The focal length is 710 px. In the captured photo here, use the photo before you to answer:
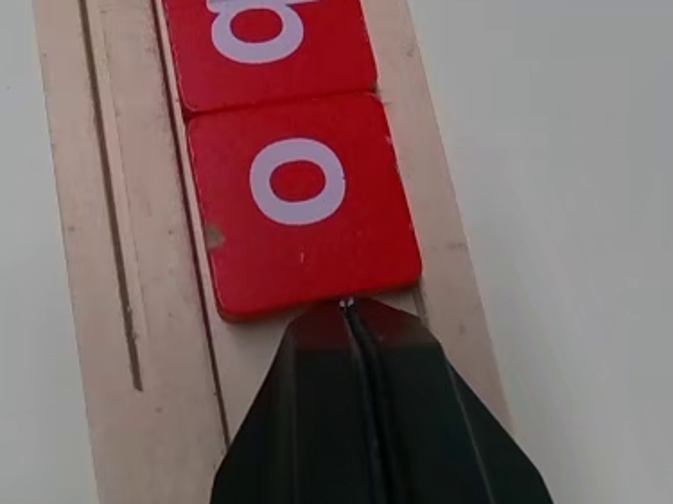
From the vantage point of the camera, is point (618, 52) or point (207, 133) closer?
point (207, 133)

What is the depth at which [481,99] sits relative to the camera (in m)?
0.128

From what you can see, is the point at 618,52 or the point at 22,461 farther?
the point at 618,52

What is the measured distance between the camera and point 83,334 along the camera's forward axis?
4.00 inches

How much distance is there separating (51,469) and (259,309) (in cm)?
4.0

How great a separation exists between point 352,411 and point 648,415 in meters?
0.075

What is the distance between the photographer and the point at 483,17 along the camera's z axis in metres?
0.132

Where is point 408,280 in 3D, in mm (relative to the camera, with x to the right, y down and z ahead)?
(10, 4, 103)

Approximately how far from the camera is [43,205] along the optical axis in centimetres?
10.9

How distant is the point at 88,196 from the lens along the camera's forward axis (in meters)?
0.106

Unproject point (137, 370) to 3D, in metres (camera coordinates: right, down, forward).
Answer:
(-0.029, 0.017, 0.101)

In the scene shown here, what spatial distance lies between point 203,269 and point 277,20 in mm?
40

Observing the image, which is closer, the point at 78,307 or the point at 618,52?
the point at 78,307

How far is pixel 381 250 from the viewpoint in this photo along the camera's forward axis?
0.103 metres

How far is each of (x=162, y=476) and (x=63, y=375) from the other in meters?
0.022

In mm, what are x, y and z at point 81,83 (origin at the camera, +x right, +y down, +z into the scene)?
(-40, -27, 109)

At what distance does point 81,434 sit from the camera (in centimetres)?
10.3

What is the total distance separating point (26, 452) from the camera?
0.101 m

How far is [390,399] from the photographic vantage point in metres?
0.070

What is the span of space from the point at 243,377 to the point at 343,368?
0.029 m

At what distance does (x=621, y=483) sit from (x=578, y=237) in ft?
0.136
